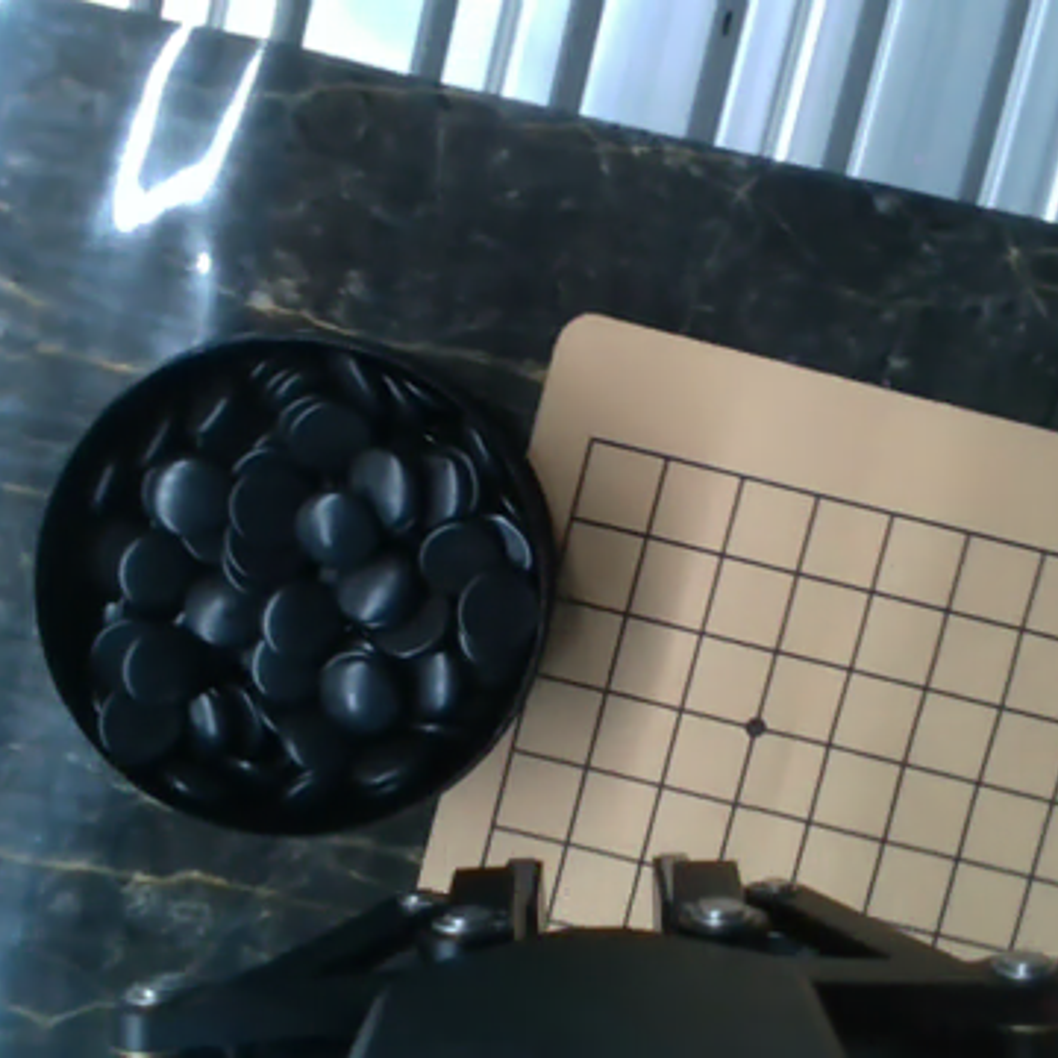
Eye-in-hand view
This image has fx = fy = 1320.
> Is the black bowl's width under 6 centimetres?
no
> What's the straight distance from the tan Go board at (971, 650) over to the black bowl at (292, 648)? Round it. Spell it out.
nineteen centimetres
